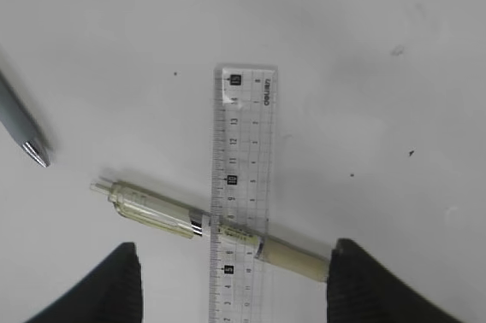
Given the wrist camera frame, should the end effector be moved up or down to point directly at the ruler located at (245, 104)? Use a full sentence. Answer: Seen from the hand camera, aiming at the ruler calls for a shift up.
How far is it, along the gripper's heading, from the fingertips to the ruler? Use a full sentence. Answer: The fingertips would draw even with the ruler after a forward move of 4 inches.
